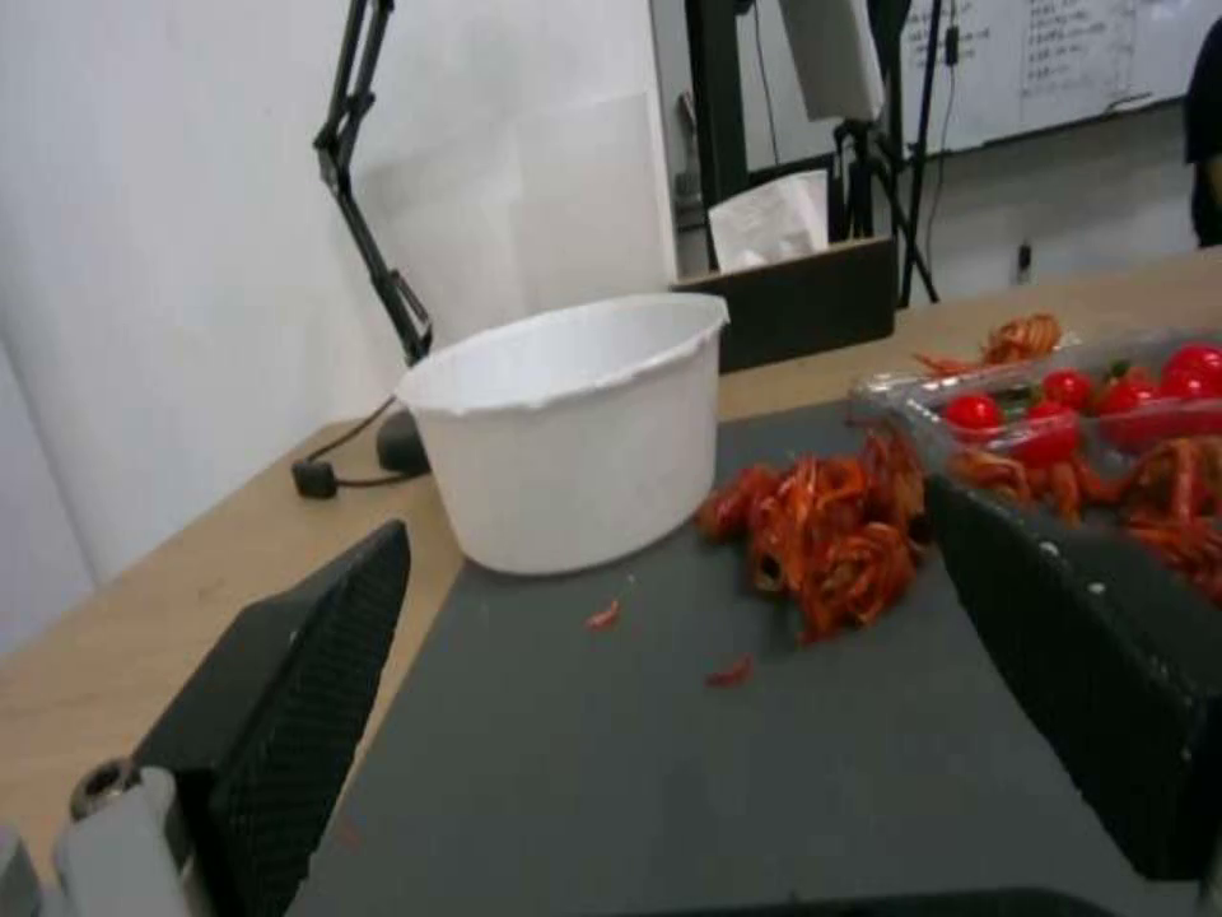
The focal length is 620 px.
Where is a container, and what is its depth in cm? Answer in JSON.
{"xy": [1082, 395], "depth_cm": 37.4}
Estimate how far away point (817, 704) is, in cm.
26.4
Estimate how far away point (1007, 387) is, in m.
0.419
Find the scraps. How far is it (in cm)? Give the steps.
Location: (826, 534)
Opposite edges: (797, 460), (854, 626)
Apparent size = √((854 − 797)² + (626 − 460)²) = 176 px
Real size ≈ 9.1 cm
Distance from the camera = focal length × real size ÷ apparent size = 620 × 9.1 ÷ 176 = 32.1 cm
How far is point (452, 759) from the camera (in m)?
0.283
